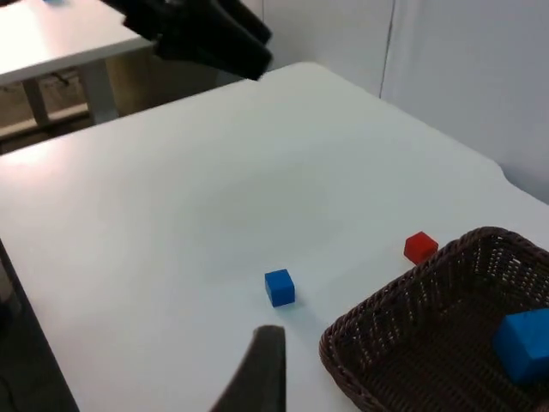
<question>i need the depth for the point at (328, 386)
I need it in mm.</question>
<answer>Looks like 528 mm.</answer>
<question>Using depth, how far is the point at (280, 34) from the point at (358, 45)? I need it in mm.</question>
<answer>It comes to 255 mm.</answer>
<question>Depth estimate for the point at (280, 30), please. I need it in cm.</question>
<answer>Maybe 116.2 cm.</answer>
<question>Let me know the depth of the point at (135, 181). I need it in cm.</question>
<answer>Depth: 78.9 cm.</answer>
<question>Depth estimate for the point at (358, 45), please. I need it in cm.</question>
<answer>97.8 cm.</answer>
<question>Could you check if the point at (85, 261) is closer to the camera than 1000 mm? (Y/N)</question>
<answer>Y.</answer>
